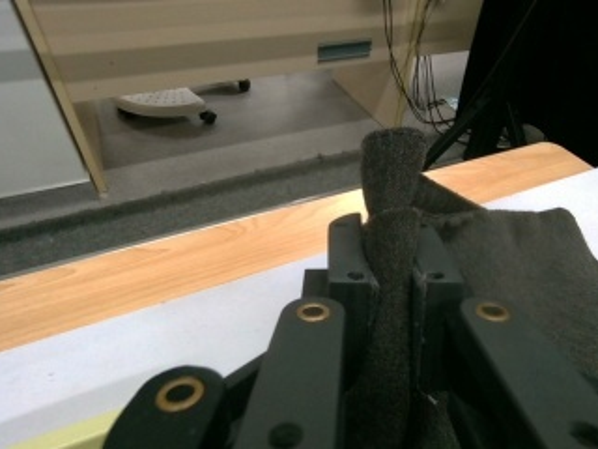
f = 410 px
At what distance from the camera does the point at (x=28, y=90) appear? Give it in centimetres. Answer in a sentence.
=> The z-distance from the camera to the point at (x=28, y=90) is 111.9 cm.
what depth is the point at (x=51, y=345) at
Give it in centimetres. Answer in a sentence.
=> The estimated depth of the point at (x=51, y=345) from the camera is 32.7 cm.
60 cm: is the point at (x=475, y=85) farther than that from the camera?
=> Yes.
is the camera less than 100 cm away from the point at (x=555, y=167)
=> Yes.
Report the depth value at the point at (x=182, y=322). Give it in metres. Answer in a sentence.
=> In camera coordinates, the point at (x=182, y=322) has a depth of 0.342 m.
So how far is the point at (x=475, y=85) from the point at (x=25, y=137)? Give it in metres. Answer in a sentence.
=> The estimated distance from the point at (x=25, y=137) to the point at (x=475, y=85) is 1.403 m.
